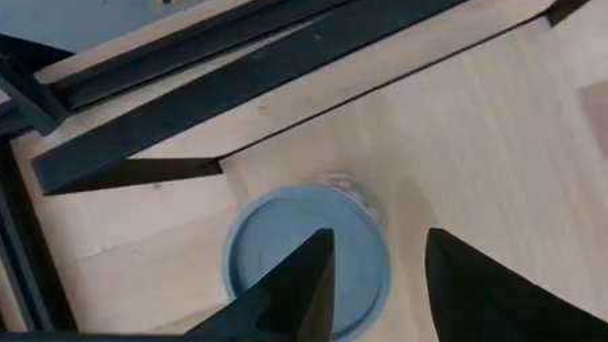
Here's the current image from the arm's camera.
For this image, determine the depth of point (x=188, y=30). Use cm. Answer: 28.6
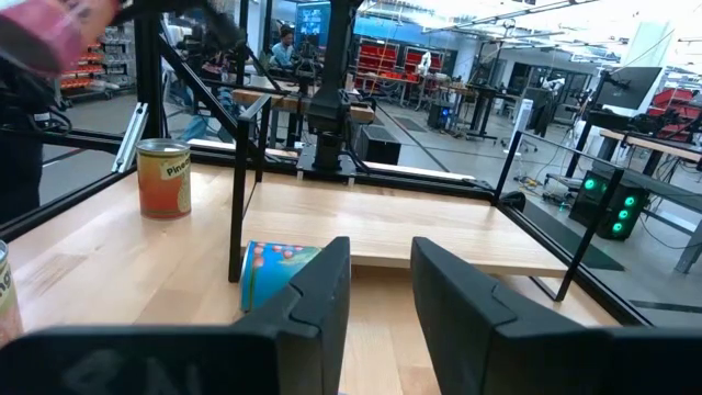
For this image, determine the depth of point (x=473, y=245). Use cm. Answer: 46.6
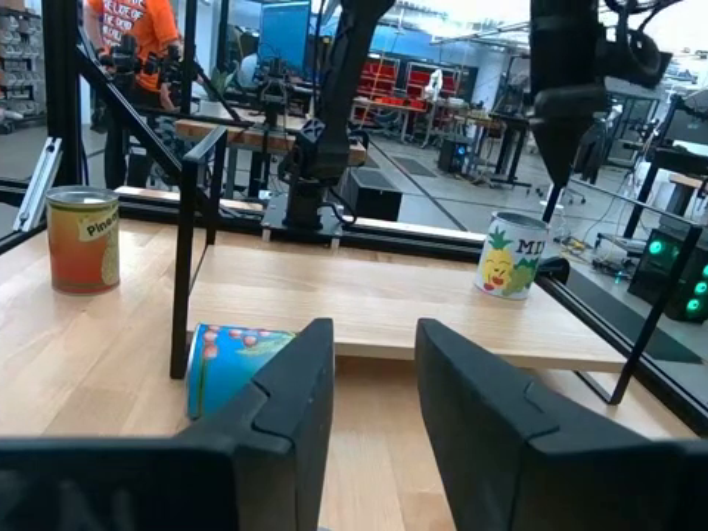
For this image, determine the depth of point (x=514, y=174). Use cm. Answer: 398.0
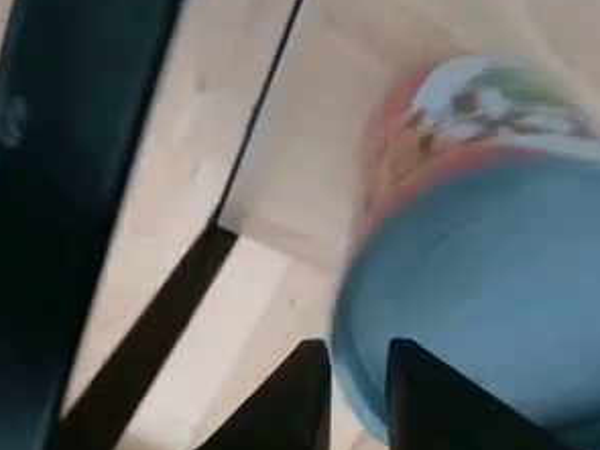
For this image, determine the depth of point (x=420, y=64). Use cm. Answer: 17.5
